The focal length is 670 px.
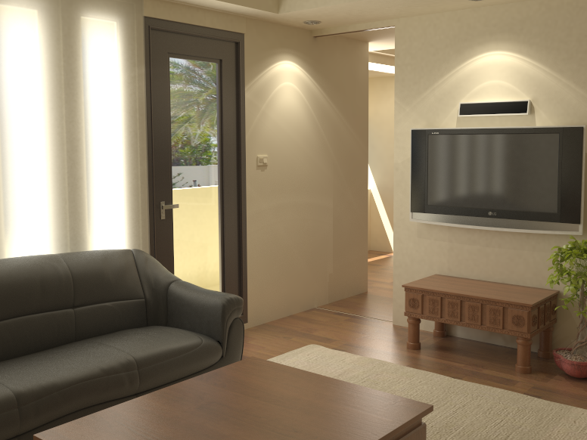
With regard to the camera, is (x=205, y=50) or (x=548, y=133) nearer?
(x=548, y=133)

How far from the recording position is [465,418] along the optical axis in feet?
12.6

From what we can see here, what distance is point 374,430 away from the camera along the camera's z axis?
257cm

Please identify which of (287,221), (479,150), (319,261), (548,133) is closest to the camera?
(548,133)

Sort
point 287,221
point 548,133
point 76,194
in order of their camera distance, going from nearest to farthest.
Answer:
point 76,194
point 548,133
point 287,221

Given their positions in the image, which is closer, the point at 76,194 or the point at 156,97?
the point at 76,194

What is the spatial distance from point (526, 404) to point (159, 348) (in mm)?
2202

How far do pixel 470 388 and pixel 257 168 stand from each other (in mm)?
2527

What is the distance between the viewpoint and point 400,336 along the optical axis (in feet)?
17.9

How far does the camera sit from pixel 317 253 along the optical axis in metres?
6.41

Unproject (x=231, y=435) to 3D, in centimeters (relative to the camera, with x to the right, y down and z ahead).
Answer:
(-23, 81, 255)

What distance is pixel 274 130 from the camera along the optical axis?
5.83 m

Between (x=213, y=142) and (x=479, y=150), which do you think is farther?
(x=213, y=142)

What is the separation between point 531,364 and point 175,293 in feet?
8.35

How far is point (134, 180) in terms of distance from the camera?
473 cm

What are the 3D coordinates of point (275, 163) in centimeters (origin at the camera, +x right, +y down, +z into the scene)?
(-16, -49, 587)

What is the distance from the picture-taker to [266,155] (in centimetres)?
578

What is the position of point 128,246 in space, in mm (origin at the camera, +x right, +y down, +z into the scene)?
(-1151, 187, 4738)

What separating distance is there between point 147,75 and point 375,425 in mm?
3132

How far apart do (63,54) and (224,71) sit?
1438mm

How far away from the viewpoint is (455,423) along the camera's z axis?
12.3ft

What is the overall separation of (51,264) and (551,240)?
11.2ft

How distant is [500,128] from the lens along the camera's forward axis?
491 centimetres
